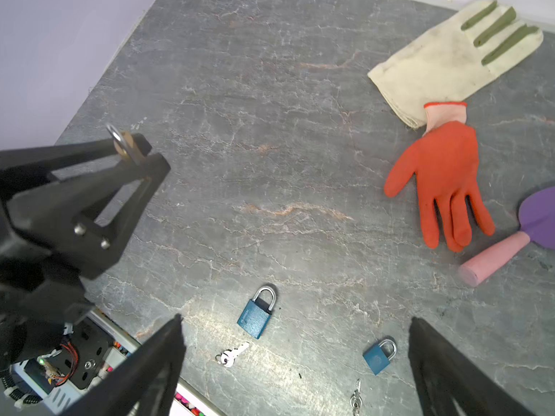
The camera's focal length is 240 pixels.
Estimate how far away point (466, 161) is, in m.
0.339
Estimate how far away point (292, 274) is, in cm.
35.8
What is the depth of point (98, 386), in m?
0.066
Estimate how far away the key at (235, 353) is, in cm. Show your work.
Actual size ≈ 4.5 cm
Edges: (219, 363), (248, 346)
Size in pixels = sqrt((248 - 219)^2 + (363 - 346)^2) = 34 px
Depth = focal length * actual size / size in pixels = 240 * 4.5 / 34 = 31.8 cm
